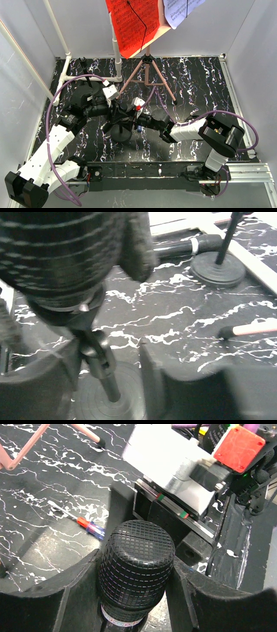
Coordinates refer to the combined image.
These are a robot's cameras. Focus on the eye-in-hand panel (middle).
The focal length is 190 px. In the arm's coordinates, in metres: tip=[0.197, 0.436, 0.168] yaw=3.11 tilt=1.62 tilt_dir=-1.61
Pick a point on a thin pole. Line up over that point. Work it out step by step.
Thin pole: pixel (103, 368)
Where the gripper would land: (123, 403)
Error right in the picture ≈ -0.005 m
Error up in the picture ≈ -0.022 m (measured in the arm's xy plane; from this camera angle, the point appears above the landing spot)
Picture right, in the arm's axes = (cos(yaw), sin(yaw)) = (cos(3.11), sin(3.11)) = (-1.000, 0.032)
Picture up, in the arm's axes = (-sin(yaw), cos(yaw)) = (-0.032, -1.000)
Move = error right × picture right + error up × picture up = -0.005 × (-1.000, 0.032) + (-0.022) × (-0.032, -1.000) = (0.006, 0.022) m
Target = tip + move = (0.197, 0.436) + (0.006, 0.022) = (0.203, 0.458) m
Length of the move = √(0.006² + 0.022²) = 0.023 m
Lined up before the move (within 0.02 m)? 0.023 ≥ 0.02, so no
